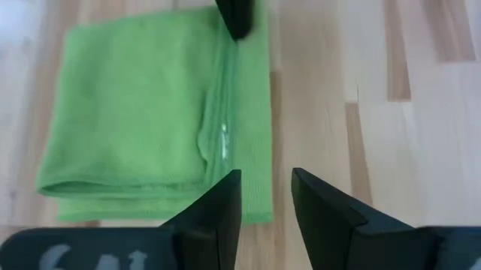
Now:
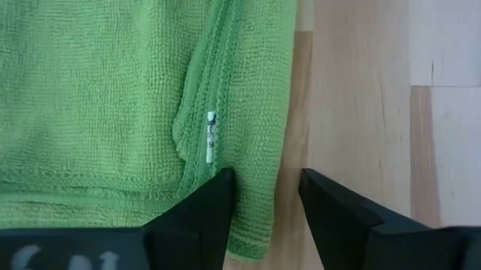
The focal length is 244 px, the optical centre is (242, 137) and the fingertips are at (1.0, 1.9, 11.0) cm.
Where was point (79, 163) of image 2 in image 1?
[135, 169]
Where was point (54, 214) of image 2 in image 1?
[120, 206]
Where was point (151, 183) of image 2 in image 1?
[185, 177]
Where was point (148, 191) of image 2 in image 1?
[183, 183]
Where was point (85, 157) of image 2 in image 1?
[139, 165]
